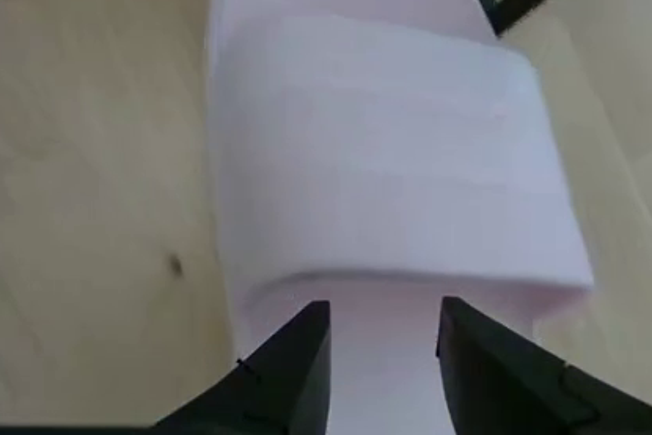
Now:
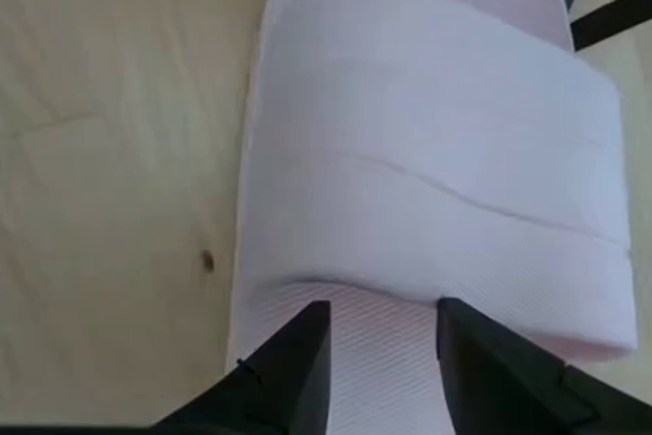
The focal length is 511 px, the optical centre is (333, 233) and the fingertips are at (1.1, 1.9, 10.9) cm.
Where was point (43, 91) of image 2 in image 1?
[13, 134]
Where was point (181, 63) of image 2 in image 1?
[138, 98]
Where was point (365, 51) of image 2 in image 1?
[300, 74]
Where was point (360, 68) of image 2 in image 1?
[298, 89]
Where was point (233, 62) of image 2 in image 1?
[186, 92]
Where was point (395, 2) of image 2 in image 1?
[319, 31]
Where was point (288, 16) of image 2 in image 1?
[225, 58]
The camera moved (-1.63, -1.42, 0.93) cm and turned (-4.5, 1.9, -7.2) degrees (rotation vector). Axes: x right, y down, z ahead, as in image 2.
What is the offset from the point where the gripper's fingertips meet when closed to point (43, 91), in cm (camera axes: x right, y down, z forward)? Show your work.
Same point in image 1: (13, 134)
Lens distortion: small
Corrected for the turn = (13, 134) rotated by (4.5, -1.9, 7.2) degrees = (0, 47)
Disparity in y = 47 − 91 = -44 px
Pixels from centre = 47 − 233 = -186 px
Depth = (focal length × move down − pixels from centre × move ahead) ÷ disparity = (511 × (-1.42) − (-186) × 0.93) ÷ (-44) = (-725.62 − (-172.98)) ÷ (-44) = -552.64 ÷ (-44) = 12.6 cm
Right of the camera = (x − centre x) × depth ÷ focal length = (43 − 333) × 12.6 ÷ 511 = -7.2 cm
Down from the camera = (y − centre y) × depth ÷ focal length = (91 − 233) × 12.6 ÷ 511 = -3.5 cm
From the fingertips = (right, down, depth) − fingertips = (-7.2, -3.5, 12.6) − (1.1, 1.9, 10.9) = (-8.3, -5.4, 1.7) cm
Is that point where the fingertips would close? no
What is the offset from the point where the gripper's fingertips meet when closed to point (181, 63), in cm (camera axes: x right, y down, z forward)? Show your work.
Same point in image 1: (138, 98)
Lens distortion: small
Corrected for the turn = (138, 98) rotated by (4.5, -1.9, 7.2) degrees = (135, 26)
Disparity in x = 135 − 181 = -46 px
Pixels from centre = 135 − 333 = -198 px
Depth = (focal length × move right − pixels from centre × move ahead) ÷ disparity = (511 × (-1.63) − (-198) × 0.93) ÷ (-46) = (-832.93 − (-184.14)) ÷ (-46) = -648.79 ÷ (-46) = 14.1 cm
Right of the camera = (x − centre x) × depth ÷ focal length = (181 − 333) × 14.1 ÷ 511 = -4.2 cm
Down from the camera = (y − centre y) × depth ÷ focal length = (63 − 233) × 14.1 ÷ 511 = -4.7 cm
From the fingertips = (right, down, depth) − fingertips = (-4.2, -4.7, 14.1) − (1.1, 1.9, 10.9) = (-5.3, -6.6, 3.2) cm
Is that point where the fingertips would close? no
